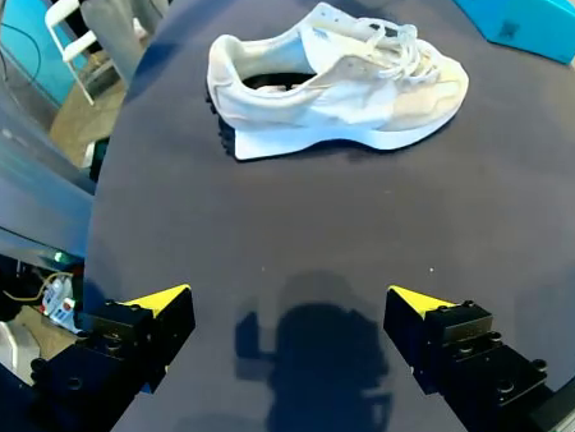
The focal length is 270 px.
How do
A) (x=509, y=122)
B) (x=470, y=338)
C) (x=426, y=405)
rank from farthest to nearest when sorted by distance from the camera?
(x=509, y=122)
(x=426, y=405)
(x=470, y=338)

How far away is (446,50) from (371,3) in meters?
0.17

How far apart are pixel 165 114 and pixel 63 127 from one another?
6.654ft

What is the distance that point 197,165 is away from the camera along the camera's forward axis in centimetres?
29.1

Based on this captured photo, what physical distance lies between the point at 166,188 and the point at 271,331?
193 millimetres

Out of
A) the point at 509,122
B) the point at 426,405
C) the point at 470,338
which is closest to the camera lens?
the point at 470,338

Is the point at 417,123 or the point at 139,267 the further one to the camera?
the point at 139,267

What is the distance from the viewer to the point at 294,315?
0.23m

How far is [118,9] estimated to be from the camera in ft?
2.27

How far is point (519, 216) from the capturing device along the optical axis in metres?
0.23

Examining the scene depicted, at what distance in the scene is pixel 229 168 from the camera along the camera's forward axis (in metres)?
0.28

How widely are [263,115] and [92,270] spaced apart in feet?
0.91

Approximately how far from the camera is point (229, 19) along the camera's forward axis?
1.246 ft

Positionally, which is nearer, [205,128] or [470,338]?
[470,338]

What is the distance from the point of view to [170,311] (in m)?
0.09

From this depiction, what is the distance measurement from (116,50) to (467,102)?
50.09 inches

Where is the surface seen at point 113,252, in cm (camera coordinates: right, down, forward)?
(-20.8, 4.8, 27.2)

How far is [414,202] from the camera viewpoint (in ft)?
0.82

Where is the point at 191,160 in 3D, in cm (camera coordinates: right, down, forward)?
(-11.3, -6.3, 29.5)

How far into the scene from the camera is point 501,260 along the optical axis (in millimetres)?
217

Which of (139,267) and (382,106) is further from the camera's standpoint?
(139,267)

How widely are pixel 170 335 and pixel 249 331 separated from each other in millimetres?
162

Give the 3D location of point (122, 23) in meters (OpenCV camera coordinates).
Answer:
(-0.709, -0.789, 0.753)
